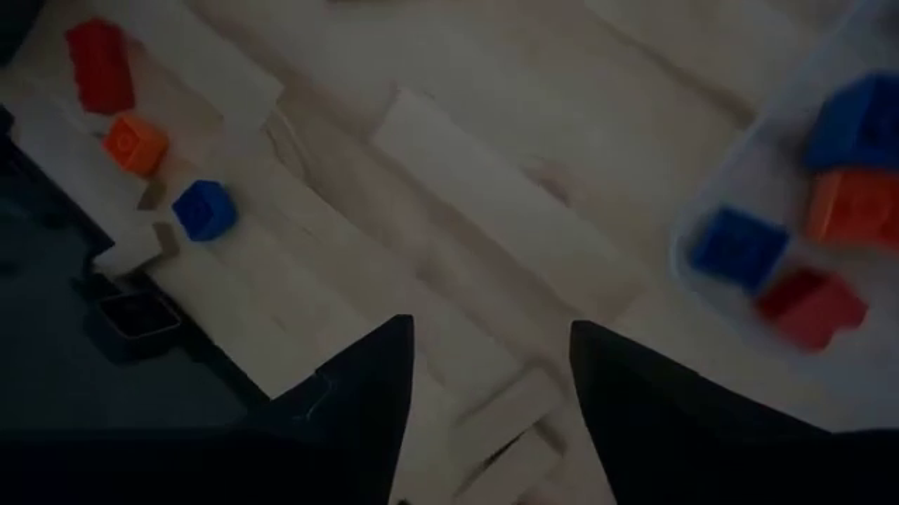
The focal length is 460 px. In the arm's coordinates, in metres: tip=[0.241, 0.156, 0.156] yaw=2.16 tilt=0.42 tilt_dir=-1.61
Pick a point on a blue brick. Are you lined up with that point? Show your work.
Blue brick: pixel (740, 246)
Spot straight below the gripper: (568, 256)
Offset right in the picture: about 0.082 m
Offset up in the picture: about 0.011 m
Picture right, in the arm's axes = (cos(yaw), sin(yaw)) = (cos(2.16), sin(2.16)) = (-0.556, 0.831)
Picture up, in the arm's axes = (-sin(yaw), cos(yaw)) = (-0.831, -0.556)
Move = offset right * picture right + offset up * picture up = 0.082 * (-0.556, 0.831) + 0.011 * (-0.831, -0.556) = (-0.055, 0.062) m
New position = tip + move = (0.241, 0.156) + (-0.055, 0.062) = (0.186, 0.218) m
Distance to move = sqrt((-0.055)^2 + 0.062^2) = 0.083 m
Lined up (within 0.02 m)? 0.083 >= 0.02, so no
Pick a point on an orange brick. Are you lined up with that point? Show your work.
Orange brick: pixel (135, 142)
Spot straight below the gripper: (568, 256)
Offset right in the picture: about -0.312 m
Offset up in the picture: about 0.075 m
Picture right, in the arm's axes = (cos(yaw), sin(yaw)) = (cos(2.16), sin(2.16)) = (-0.556, 0.831)
Picture up, in the arm's axes = (-sin(yaw), cos(yaw)) = (-0.831, -0.556)
Move = offset right * picture right + offset up * picture up = -0.312 * (-0.556, 0.831) + 0.075 * (-0.831, -0.556) = (0.111, -0.301) m
New position = tip + move = (0.241, 0.156) + (0.111, -0.301) = (0.352, -0.145) m
Distance to move = sqrt(0.111^2 + (-0.301)^2) = 0.321 m
Lined up (within 0.02 m)? 0.321 >= 0.02, so no
